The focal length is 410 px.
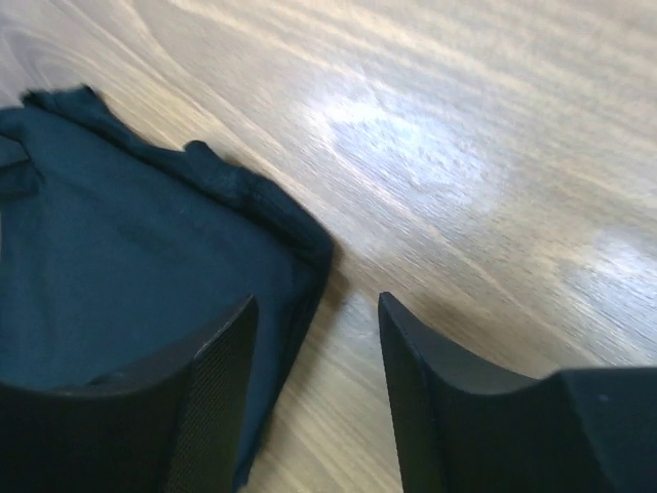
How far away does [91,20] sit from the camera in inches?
10.03

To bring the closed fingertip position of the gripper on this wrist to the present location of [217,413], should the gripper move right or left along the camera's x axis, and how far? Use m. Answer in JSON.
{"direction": "left", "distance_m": 0.023}

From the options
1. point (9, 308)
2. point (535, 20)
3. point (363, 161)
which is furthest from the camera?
point (9, 308)

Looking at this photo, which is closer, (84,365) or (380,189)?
(380,189)

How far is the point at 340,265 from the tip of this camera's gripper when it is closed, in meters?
0.037

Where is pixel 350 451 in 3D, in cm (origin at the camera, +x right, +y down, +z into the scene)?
(0.9, 9.4, 18.7)

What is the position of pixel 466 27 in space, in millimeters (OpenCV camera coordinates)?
(51, -83, 151)

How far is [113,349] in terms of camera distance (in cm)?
23.7

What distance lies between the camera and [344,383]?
0.186 metres

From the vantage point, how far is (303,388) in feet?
0.648

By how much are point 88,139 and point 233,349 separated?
193 mm

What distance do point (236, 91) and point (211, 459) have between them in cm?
17.0

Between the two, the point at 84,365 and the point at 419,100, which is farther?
the point at 84,365

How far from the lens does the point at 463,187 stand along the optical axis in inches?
6.11

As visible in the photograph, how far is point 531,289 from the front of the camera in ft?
0.480

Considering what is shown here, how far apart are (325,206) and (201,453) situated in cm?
11.7

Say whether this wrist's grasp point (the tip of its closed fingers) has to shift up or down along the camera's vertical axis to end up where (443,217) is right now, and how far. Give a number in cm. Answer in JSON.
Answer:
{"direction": "up", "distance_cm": 3.2}

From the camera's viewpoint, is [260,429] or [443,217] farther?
[260,429]

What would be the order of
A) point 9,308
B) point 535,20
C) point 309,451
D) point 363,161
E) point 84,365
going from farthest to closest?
point 9,308 > point 84,365 > point 309,451 > point 363,161 > point 535,20

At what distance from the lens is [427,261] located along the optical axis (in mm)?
164

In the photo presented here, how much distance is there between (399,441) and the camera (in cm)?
11.3

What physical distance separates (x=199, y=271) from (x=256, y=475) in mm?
113

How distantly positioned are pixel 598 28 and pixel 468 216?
0.240 ft

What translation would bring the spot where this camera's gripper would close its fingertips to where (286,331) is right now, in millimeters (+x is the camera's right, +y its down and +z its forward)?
(-15, 18, 37)

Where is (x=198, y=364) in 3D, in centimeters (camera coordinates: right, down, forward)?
(-2.9, 2.5, 8.8)

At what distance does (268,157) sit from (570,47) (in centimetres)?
12.9

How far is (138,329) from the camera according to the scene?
0.228 meters
